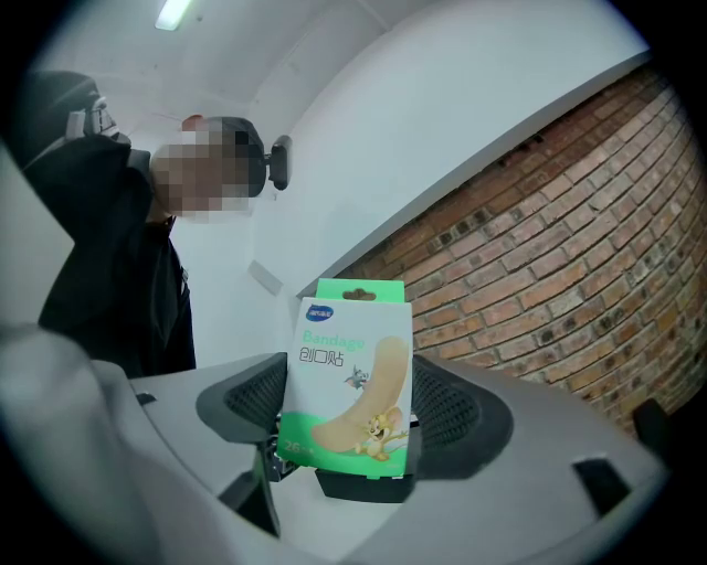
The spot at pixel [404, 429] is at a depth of 6.3 cm.
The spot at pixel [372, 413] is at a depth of 7.1 cm.
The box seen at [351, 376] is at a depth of 8.1 cm.
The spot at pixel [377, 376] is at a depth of 8.0 cm.
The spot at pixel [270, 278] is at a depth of 90.0 cm.
